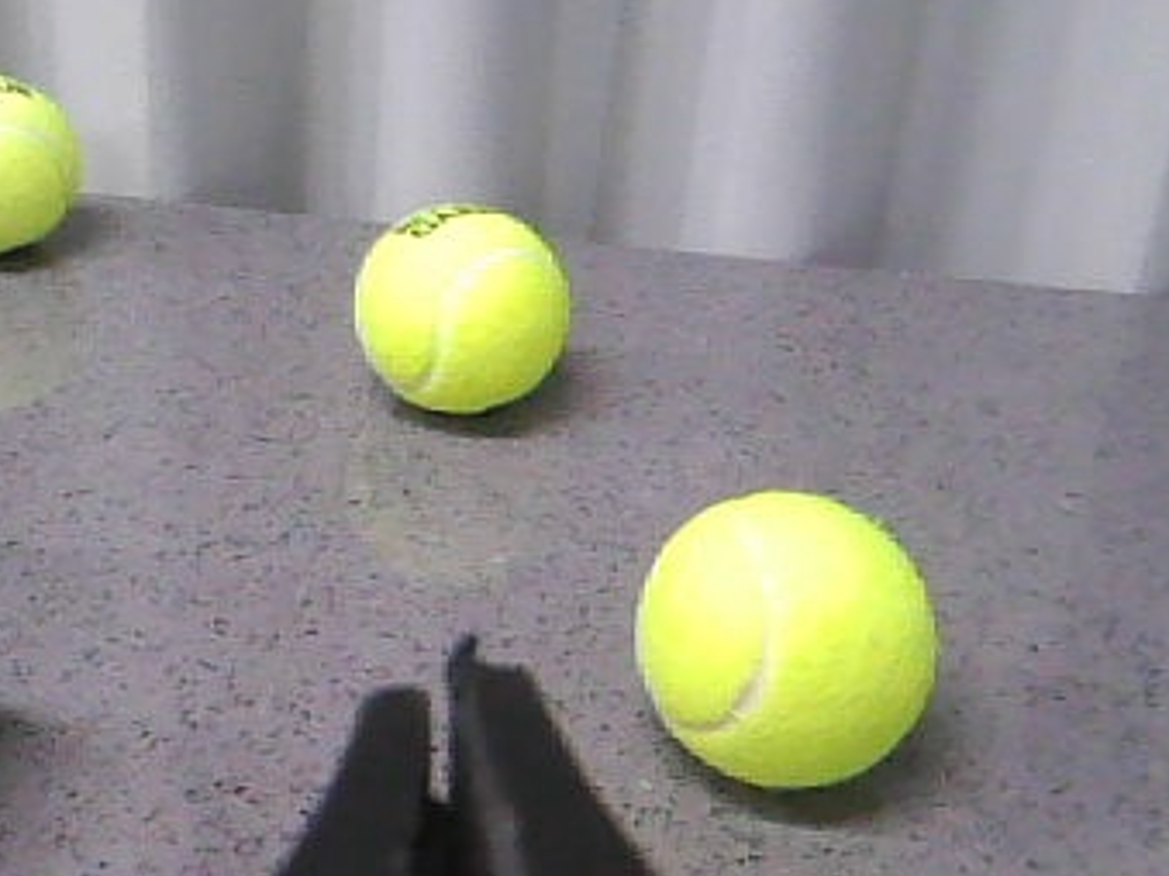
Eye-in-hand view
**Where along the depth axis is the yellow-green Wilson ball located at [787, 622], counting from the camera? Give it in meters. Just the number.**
0.37

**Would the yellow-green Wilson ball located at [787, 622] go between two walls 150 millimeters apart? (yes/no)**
Yes.

